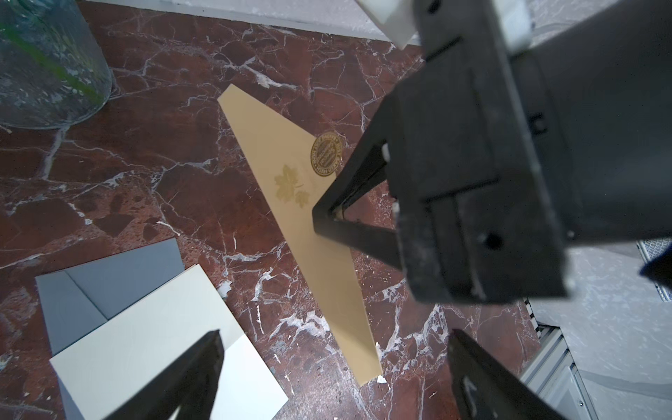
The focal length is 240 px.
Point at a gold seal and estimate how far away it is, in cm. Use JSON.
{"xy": [327, 154], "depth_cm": 14.7}
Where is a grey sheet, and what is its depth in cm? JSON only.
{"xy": [109, 277], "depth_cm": 23.8}
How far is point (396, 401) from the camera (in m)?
0.338
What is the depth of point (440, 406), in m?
0.367
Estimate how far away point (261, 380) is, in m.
0.273
